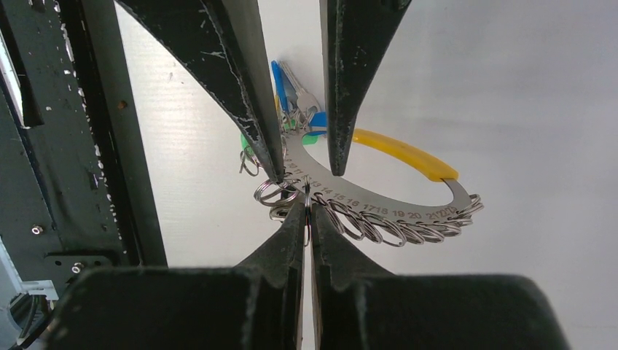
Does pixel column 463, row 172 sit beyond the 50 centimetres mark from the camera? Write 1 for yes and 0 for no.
0
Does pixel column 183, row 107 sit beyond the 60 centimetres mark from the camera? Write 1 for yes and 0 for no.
0
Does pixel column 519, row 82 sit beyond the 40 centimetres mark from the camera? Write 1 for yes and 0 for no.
0
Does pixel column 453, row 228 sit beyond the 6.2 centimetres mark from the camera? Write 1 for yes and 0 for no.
1
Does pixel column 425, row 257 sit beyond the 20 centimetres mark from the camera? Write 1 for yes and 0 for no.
1
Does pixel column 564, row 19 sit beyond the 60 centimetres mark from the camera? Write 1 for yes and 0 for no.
0
